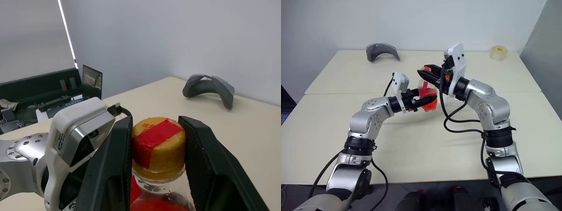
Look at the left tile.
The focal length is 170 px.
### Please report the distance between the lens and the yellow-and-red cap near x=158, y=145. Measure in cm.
approx. 7.8 cm

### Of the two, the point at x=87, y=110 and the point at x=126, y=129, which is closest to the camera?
the point at x=126, y=129

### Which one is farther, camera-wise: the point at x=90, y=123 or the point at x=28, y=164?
the point at x=28, y=164

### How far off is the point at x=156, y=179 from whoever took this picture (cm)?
approx. 8.2 cm

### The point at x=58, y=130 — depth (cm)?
approx. 11.7 cm

